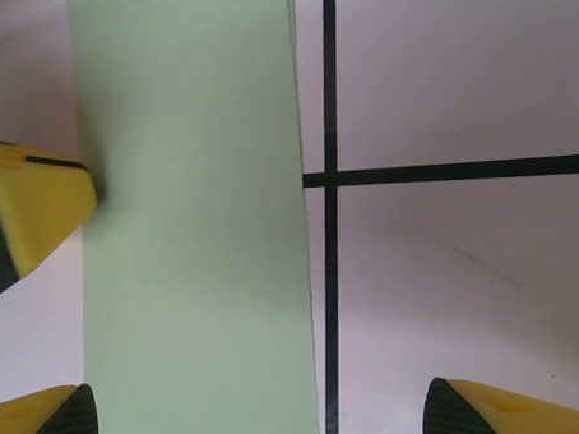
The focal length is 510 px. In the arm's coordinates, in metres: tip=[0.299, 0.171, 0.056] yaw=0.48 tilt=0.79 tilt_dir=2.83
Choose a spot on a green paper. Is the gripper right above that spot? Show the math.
Green paper: at (200, 365)
Going straight down, the gripper lands at: (362, 364)
Offset right in the picture ≈ -0.055 m
Offset up in the picture ≈ -0.006 m
Picture right, in the arm's axes = (cos(yaw), sin(yaw)) = (cos(0.48), sin(0.48)) = (0.887, 0.462)
Picture up, in the arm's axes = (-sin(yaw), cos(yaw)) = (-0.462, 0.887)
Move = offset right × picture right + offset up × picture up = -0.055 × (0.887, 0.462) + (-0.006) × (-0.462, 0.887) = (-0.046, -0.031) m
New position = tip + move = (0.299, 0.171) + (-0.046, -0.031) = (0.253, 0.140) m
Distance to move = √((-0.046)² + (-0.031)²) = 0.055 m
Lined up (within 0.02 m)? 0.055 ≥ 0.02, so no
